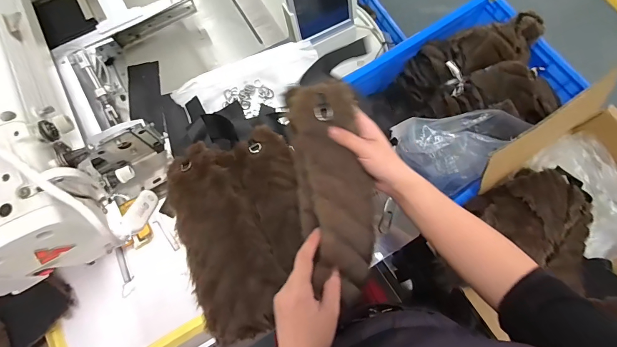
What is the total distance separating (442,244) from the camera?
1.387 ft

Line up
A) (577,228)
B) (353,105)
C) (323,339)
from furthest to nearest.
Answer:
(577,228) → (353,105) → (323,339)

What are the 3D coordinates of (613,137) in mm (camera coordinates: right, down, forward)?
(675, -80, 729)

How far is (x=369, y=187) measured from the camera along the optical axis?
42.2 cm

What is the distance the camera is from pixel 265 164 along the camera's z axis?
50.6cm

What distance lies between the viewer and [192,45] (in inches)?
25.96

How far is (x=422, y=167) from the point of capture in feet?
2.319

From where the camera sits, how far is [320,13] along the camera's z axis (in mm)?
1058

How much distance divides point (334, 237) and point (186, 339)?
1.198 feet

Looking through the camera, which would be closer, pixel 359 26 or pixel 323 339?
pixel 323 339

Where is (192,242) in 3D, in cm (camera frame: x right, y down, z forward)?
(-16.0, 9.4, 46.8)

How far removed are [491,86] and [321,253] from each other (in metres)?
0.534

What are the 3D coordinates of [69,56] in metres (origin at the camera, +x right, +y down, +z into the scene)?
(-0.384, -0.188, 0.534)

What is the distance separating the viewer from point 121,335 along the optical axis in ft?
1.772

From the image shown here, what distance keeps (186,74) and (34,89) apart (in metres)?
0.276

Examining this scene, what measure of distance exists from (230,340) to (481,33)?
75.4 cm

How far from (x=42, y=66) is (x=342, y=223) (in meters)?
0.458

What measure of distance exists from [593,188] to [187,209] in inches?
32.91

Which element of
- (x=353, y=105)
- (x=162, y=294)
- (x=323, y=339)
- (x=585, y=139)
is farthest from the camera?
(x=585, y=139)

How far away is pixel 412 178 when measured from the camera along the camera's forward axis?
415 mm

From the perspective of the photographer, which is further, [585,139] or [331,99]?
[585,139]

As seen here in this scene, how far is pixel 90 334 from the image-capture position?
0.531m
